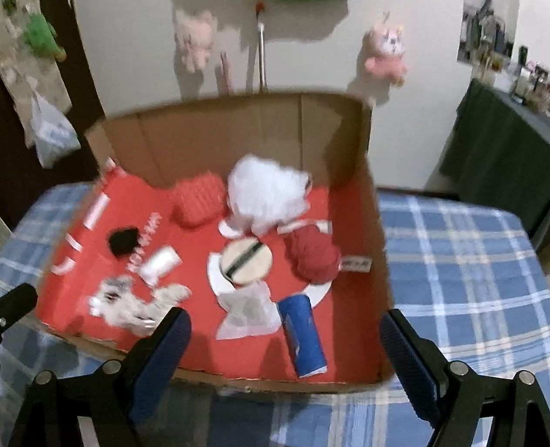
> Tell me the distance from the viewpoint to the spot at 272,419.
17.6 cm
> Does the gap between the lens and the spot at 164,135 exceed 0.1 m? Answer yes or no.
yes
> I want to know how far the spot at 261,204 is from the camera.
28.4 cm
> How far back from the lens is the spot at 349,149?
31.3 cm
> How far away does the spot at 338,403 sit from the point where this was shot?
18.2 cm
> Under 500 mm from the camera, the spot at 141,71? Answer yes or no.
no
